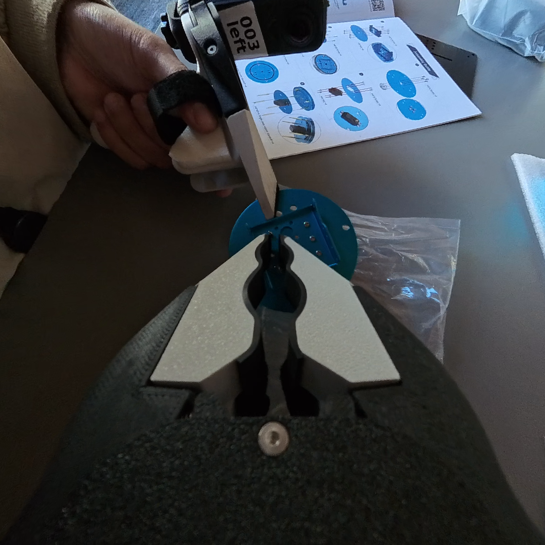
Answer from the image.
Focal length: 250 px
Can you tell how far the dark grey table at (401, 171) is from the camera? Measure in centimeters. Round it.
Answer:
roughly 25 cm
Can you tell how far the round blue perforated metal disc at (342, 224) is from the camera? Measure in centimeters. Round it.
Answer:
roughly 16 cm
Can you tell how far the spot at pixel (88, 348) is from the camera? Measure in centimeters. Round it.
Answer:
roughly 18 cm
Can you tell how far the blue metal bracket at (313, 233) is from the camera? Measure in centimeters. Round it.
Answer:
roughly 15 cm
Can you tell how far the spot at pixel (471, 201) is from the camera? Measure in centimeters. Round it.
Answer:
roughly 25 cm
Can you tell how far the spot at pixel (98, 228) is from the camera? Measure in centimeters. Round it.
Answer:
roughly 21 cm
